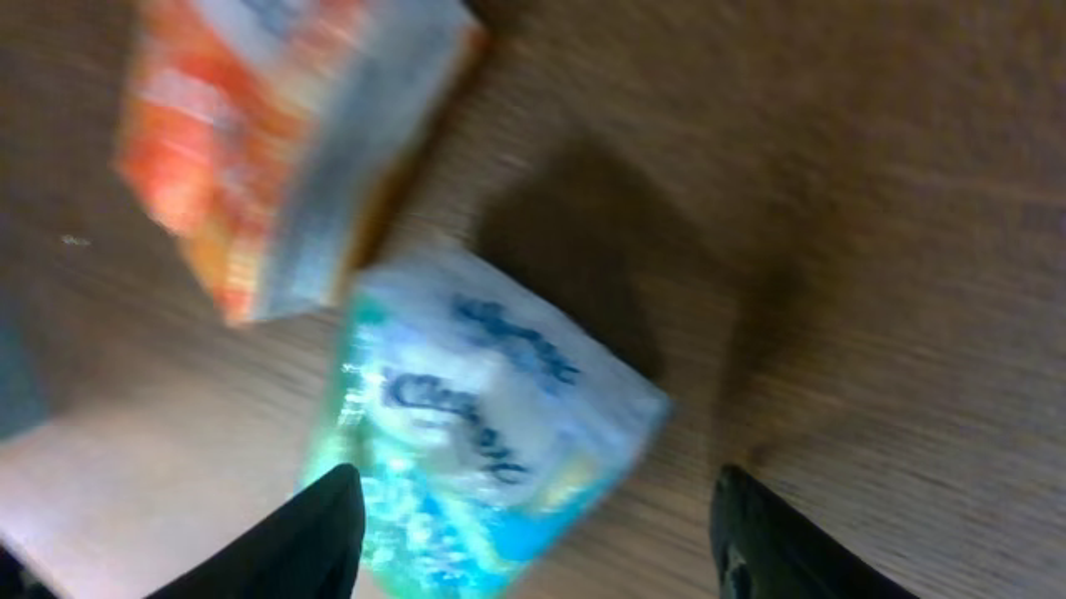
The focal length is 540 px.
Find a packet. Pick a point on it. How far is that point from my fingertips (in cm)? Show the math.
Where the fingertips would meet: at (527, 496), depth ≈ 9.5 cm
Packet: at (490, 418), depth ≈ 8.2 cm
Forward = object depth − fingertip depth = 8.2 − 9.5 = -1.3 cm
Right of the fingertips ≈ -0.6 cm
Down from the fingertips ≈ -1.6 cm
Total distance = √(forward² + right² + down²) = √((-1.3)² + (-0.6)² + (-1.6)²) = 2.1 cm
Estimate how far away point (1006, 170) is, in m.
0.065
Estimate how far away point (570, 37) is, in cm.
8.5
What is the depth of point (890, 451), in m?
0.083
